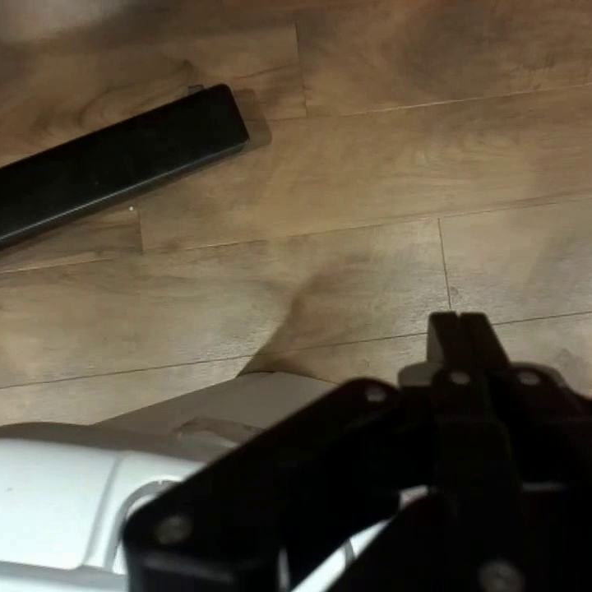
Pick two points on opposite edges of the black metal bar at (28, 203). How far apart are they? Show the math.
Actual size ≈ 8.6 cm
Edges: (12, 162), (40, 231)
Size in pixels = √((40 − 12)² + (231 − 162)²) = 74 px
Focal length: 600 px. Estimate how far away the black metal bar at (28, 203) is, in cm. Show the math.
Distance = focal length × actual size / size in pixels = 600 × 8.6 / 74 = 69.7 cm
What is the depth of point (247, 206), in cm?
81.5
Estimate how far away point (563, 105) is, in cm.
81.4
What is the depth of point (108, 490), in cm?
22.8
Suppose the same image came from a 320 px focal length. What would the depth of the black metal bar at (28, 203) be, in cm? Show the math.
Distance = focal length × actual size / size in pixels = 320 × 8.6 / 74 = 37.2 cm
